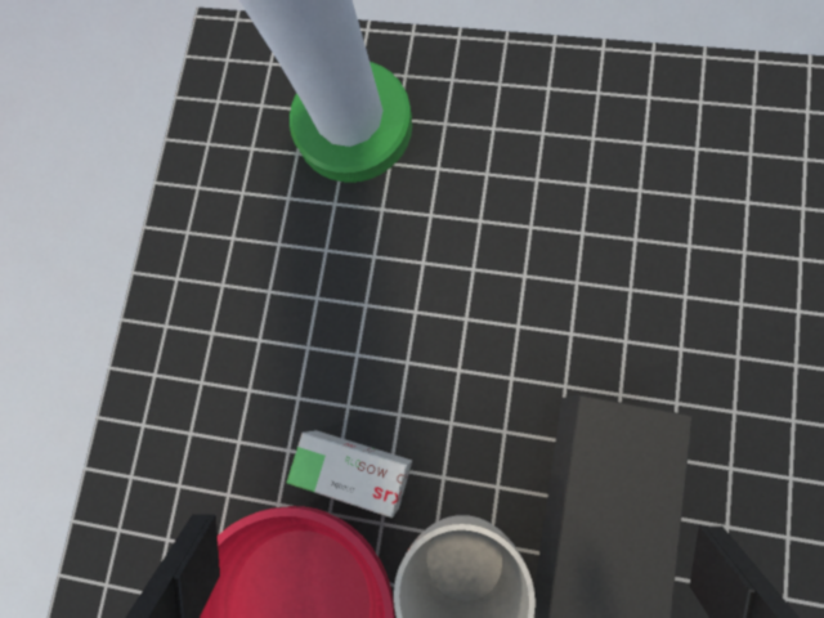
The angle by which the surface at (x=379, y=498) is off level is 0°.
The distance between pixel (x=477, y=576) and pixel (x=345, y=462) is 4.4 inches.
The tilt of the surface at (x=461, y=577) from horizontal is 0°.
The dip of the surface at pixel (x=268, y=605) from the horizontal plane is 0°.
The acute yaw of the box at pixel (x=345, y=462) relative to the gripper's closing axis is 15°.
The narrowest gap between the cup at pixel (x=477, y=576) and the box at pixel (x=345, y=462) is 0.8 inches.
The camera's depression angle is 78°.
